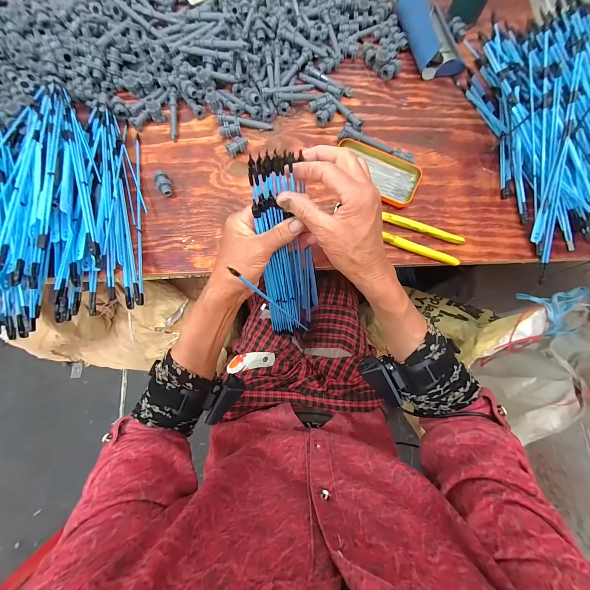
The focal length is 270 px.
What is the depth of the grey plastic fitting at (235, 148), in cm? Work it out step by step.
Edge pixels: (226, 151), (247, 141)
Real size ≈ 4.0 cm
Apparent size = √((247 - 226)² + (151 - 141)²) = 23 px
Distance = focal length × real size / apparent size = 270 × 4.0 / 23 = 47.0 cm
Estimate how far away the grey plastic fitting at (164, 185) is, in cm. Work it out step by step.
Edge pixels: (156, 171), (171, 196)
Real size ≈ 4.7 cm
Apparent size = √((171 - 156)² + (196 - 171)²) = 29 px
Distance = focal length × real size / apparent size = 270 × 4.7 / 29 = 43.8 cm
